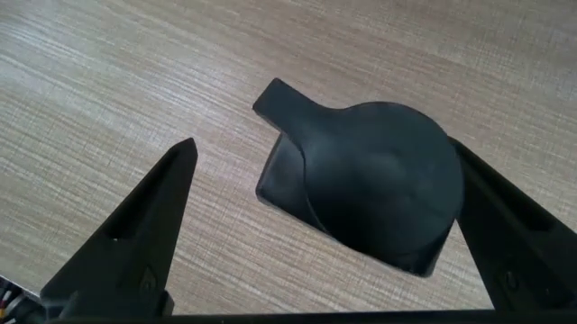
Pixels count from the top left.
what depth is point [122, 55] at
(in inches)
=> 8.3 in, roughly.
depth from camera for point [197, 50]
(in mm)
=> It's about 212 mm away.
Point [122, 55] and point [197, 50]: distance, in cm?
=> I'd say 5.5 cm.
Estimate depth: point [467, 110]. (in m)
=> 0.198 m, roughly.
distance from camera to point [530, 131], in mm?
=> Looks like 196 mm.
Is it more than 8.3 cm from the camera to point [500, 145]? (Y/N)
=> Y.
